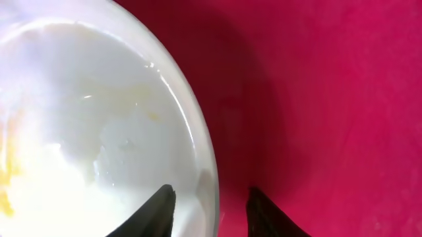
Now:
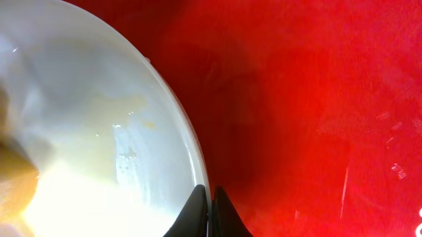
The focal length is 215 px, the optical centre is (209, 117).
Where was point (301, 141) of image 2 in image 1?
[307, 172]
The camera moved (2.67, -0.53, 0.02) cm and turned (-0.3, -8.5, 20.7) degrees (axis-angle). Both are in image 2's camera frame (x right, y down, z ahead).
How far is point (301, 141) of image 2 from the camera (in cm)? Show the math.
In image 1: (307, 172)
Lens distortion: small
Corrected for the turn = (307, 172) rotated by (0.3, 8.5, -20.7) degrees = (363, 128)
Shift in x = 363 - 301 = 62 px
Pixels from centre = 363 - 209 = 154 px
Depth = (focal length × move right - pixels from centre × move ahead) / shift = (215 × 2.67 - 154 × 0.02) / 62 = (574.05 - 3.08) / 62 = 570.97 / 62 = 9.2 cm
